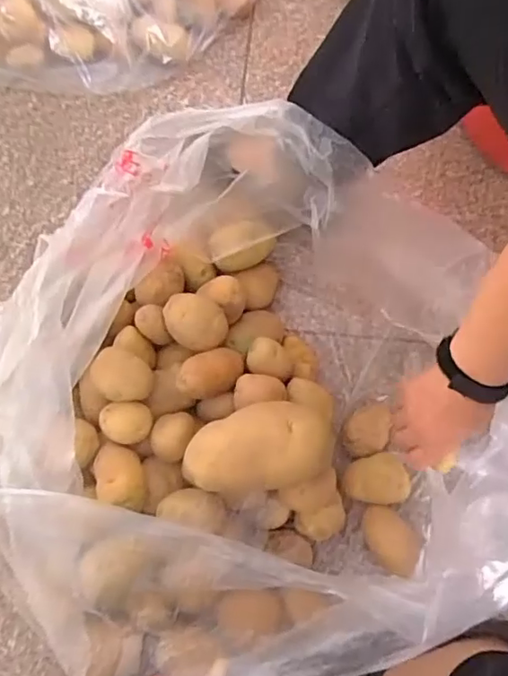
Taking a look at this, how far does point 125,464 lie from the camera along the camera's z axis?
53.5cm

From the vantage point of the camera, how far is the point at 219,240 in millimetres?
615

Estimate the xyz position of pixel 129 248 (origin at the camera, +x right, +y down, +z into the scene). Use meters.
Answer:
(-0.124, -0.089, 0.555)

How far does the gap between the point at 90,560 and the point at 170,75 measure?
25.22 inches

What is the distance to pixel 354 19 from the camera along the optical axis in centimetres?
45.9

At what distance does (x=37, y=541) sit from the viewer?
52.2cm

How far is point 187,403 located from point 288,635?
9.75 inches

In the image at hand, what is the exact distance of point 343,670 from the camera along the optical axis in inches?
18.72

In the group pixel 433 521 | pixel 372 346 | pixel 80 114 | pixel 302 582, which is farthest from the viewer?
pixel 80 114

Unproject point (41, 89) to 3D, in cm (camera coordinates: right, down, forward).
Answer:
(-29.4, -34.7, 78.5)

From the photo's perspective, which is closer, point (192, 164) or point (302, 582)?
point (302, 582)

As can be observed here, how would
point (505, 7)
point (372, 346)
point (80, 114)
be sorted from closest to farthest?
1. point (505, 7)
2. point (372, 346)
3. point (80, 114)

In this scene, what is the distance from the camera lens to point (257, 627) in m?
0.523

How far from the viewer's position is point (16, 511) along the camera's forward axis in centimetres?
50.2

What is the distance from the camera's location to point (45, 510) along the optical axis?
0.496 m

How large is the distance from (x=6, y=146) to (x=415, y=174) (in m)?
0.552

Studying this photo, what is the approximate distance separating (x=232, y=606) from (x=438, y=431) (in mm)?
264

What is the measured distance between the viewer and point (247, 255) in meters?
0.610

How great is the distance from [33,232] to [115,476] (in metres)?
0.366

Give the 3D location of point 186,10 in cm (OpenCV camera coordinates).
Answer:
(-9.3, -45.5, 77.2)

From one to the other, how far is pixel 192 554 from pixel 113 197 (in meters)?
0.324

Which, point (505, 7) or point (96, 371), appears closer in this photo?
point (505, 7)
